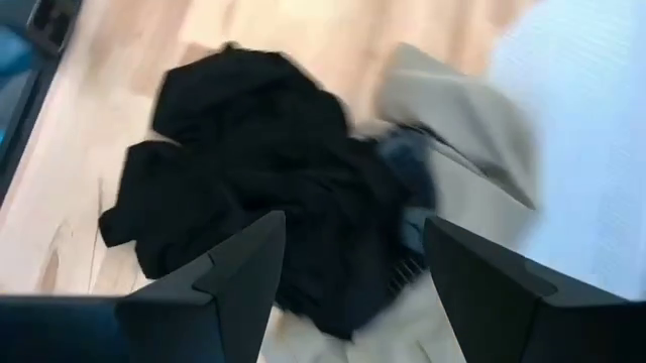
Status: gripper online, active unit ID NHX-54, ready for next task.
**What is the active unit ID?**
The active unit ID is NHX-54.

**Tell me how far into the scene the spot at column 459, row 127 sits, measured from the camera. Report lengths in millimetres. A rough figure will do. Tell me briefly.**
Close to 324mm.

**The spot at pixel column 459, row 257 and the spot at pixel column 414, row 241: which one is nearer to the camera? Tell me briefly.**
The spot at pixel column 459, row 257 is closest.

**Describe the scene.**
A crumpled black cloth lies on a light wooden surface, with beige and dark blue fabric beside it. Two dark gripper fingers reach in from the bottom of the view. A pale, whitish-blue area fills the right side, and part of a dark-edged object shows at the upper left.

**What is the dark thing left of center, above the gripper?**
A crumpled black cloth

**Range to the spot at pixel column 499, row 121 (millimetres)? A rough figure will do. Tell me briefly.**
Looks like 319mm.

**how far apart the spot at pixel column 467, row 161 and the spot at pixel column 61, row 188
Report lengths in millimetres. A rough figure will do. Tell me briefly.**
approx 405mm

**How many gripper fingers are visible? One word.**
Two

